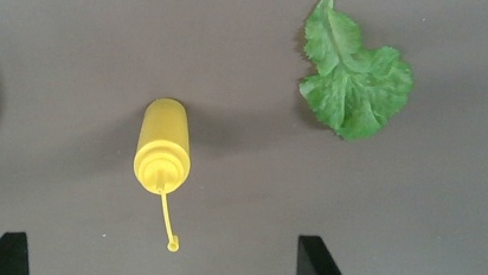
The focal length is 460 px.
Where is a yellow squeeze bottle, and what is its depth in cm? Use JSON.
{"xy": [161, 160], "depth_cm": 37.5}
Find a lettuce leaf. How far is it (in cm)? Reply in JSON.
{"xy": [361, 88], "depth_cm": 51.3}
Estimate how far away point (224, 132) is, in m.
0.532
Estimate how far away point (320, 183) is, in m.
0.552
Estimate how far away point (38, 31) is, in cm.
49.4
